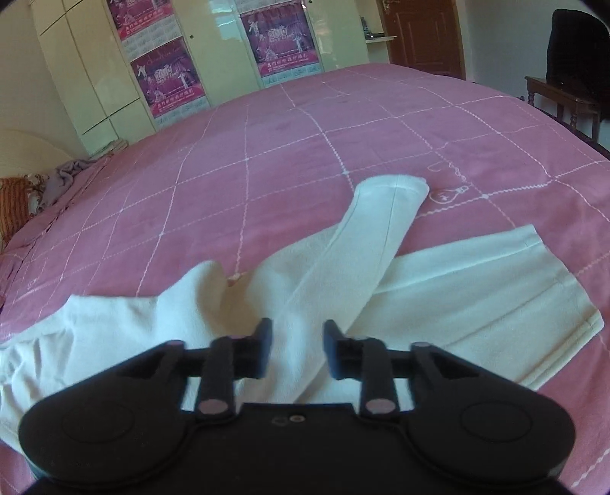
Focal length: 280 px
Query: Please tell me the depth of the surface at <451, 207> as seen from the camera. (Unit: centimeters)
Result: It's roughly 28.3 centimeters from the lens.
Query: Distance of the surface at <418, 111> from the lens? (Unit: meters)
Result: Maybe 0.508 meters.
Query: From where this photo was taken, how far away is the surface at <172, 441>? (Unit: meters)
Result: Roughly 0.042 meters.
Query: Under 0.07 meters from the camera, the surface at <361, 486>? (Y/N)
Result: Y
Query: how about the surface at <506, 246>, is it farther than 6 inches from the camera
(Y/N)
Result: Y
